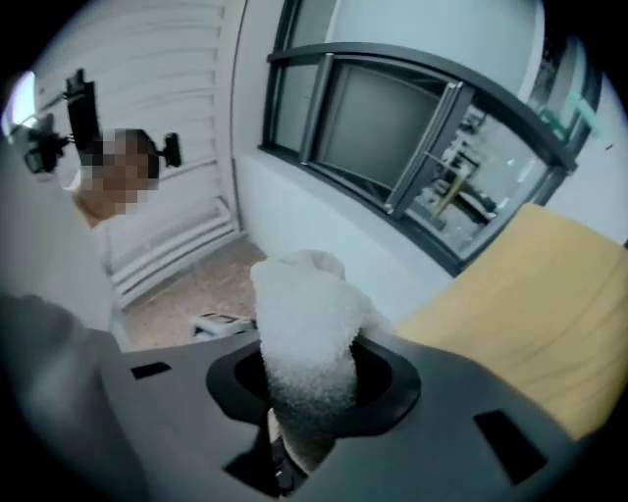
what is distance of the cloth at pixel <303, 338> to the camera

2.8 inches

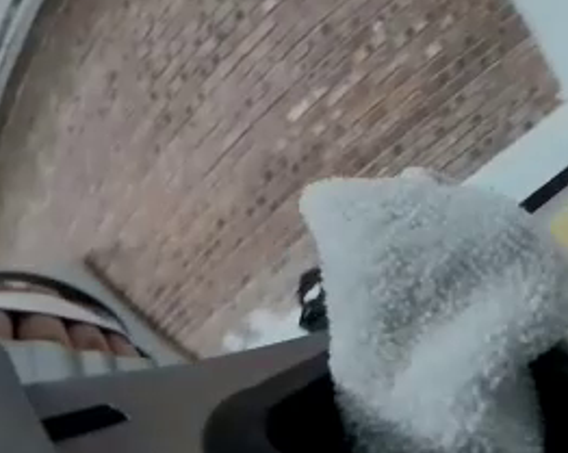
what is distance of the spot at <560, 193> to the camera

43.4 inches

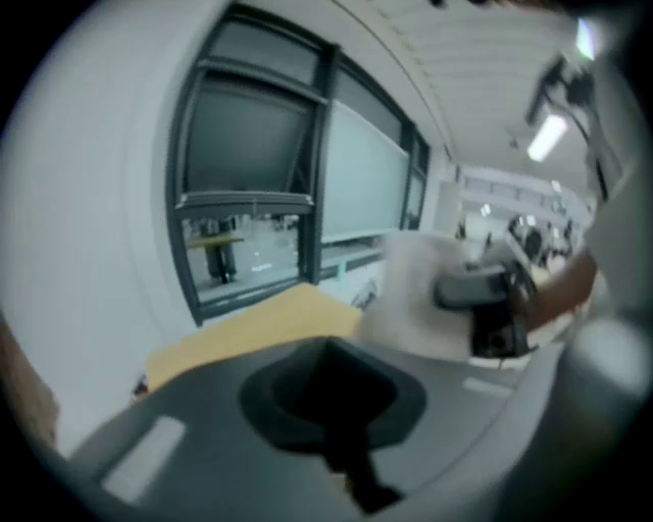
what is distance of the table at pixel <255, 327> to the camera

15.9 inches

